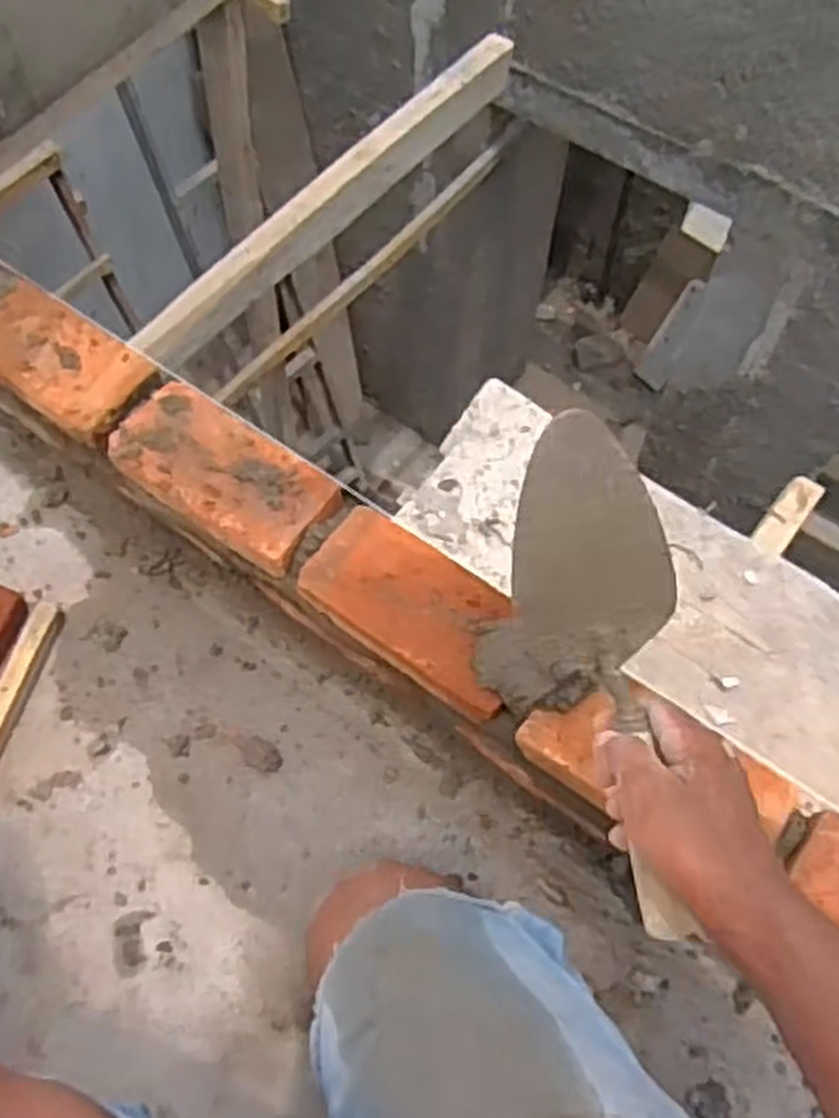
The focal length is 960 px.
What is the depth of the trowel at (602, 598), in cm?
55.3
